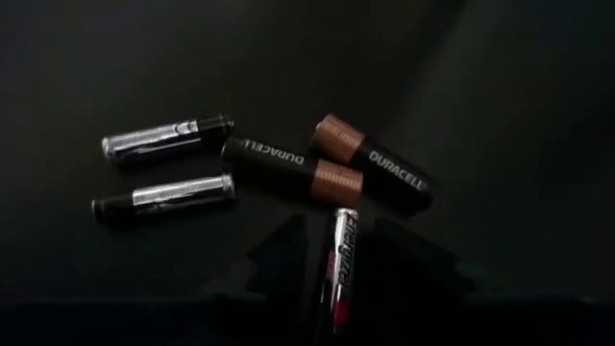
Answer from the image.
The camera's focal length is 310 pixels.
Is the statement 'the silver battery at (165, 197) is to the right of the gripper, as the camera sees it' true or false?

false

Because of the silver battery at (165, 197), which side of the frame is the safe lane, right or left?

right

